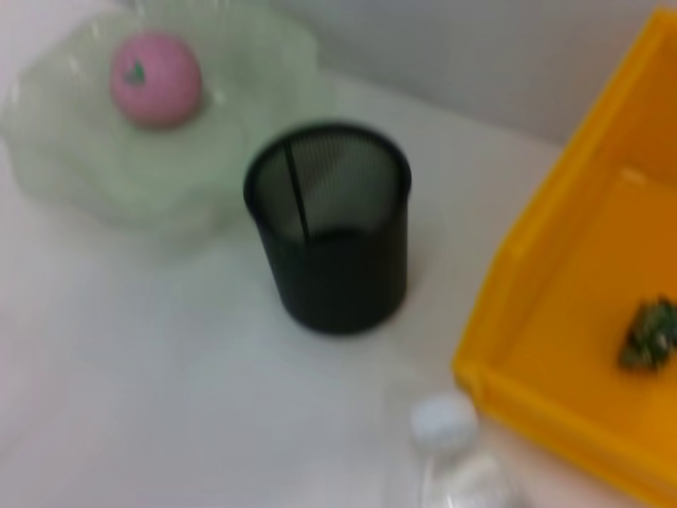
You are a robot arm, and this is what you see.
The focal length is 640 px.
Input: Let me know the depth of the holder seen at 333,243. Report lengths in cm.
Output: 30.0 cm.
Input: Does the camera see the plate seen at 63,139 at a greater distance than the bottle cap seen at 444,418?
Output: Yes.
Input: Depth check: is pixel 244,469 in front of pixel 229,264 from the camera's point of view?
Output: Yes.
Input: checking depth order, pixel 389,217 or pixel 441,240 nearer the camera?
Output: Pixel 389,217.
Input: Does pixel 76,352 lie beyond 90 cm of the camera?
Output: No.
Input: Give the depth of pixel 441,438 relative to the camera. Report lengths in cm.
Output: 33.6 cm.
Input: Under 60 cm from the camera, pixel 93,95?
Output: Yes.
